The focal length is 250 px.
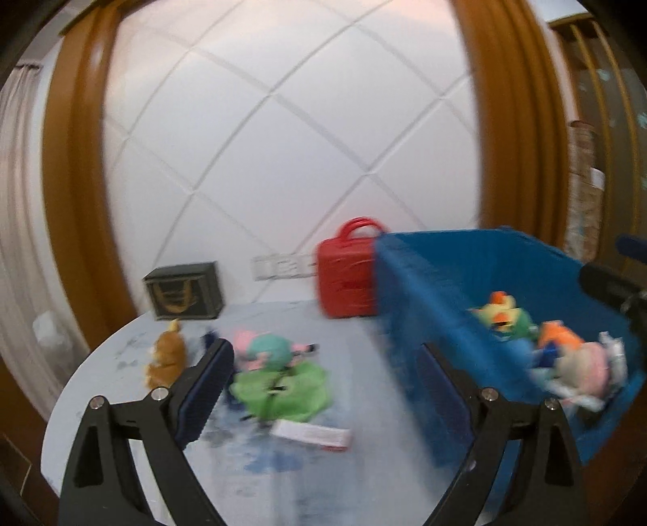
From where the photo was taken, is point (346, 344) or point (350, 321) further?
point (350, 321)

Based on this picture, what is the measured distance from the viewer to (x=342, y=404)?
0.46 m

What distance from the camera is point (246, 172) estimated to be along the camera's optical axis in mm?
732

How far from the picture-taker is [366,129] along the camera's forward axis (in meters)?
0.69

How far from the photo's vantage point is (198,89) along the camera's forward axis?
1.973 ft

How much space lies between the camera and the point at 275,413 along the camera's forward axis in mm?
418

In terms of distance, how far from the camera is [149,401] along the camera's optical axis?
62mm

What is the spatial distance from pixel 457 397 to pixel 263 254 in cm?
81.2

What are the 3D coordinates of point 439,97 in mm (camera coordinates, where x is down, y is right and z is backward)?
(-610, 411, -636)

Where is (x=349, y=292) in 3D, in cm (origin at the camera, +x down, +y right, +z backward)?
(5.8, 8.1, -71.8)

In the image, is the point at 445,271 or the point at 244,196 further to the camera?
the point at 244,196

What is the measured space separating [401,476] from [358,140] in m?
0.86

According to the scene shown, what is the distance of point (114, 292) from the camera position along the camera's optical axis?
0.77 meters

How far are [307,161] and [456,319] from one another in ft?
2.17

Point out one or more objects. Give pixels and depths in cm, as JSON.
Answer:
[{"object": "white card", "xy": [311, 435], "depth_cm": 37.5}]

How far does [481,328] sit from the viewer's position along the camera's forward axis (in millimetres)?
206

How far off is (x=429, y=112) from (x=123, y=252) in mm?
1298

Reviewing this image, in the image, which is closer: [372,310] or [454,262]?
[454,262]
